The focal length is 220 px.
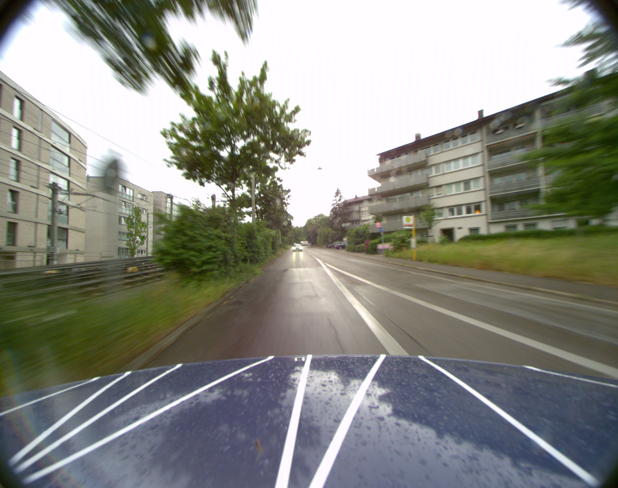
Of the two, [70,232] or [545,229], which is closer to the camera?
[545,229]

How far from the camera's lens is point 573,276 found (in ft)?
22.8

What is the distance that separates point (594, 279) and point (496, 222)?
69.3 ft

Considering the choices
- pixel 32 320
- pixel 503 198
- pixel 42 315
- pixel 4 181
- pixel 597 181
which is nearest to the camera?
pixel 32 320

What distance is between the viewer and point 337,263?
1269 centimetres

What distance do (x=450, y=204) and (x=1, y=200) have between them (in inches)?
1724

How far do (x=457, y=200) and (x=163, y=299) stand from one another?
30.5 metres

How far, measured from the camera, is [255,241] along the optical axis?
1448 centimetres

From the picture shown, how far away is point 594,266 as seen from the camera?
6.68m

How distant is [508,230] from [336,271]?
2235 centimetres

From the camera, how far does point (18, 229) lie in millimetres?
19554

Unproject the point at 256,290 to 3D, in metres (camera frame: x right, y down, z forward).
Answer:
(-2.02, 1.64, 8.09)

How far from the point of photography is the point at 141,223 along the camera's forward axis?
36901mm

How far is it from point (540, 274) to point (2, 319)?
12515 millimetres

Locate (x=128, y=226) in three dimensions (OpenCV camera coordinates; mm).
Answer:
(-29828, -3292, 35679)

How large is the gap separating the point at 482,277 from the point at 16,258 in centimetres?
3474

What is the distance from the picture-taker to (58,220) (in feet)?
67.5

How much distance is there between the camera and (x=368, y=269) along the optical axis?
34.2 ft

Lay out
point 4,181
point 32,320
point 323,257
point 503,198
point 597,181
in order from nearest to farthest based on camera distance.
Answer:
point 32,320 < point 597,181 < point 323,257 < point 4,181 < point 503,198

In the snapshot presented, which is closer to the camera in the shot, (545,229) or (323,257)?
(323,257)

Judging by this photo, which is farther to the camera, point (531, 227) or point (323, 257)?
point (531, 227)

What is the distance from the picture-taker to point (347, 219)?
7157 centimetres

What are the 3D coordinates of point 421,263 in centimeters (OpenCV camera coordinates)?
(627, 96, 1220)
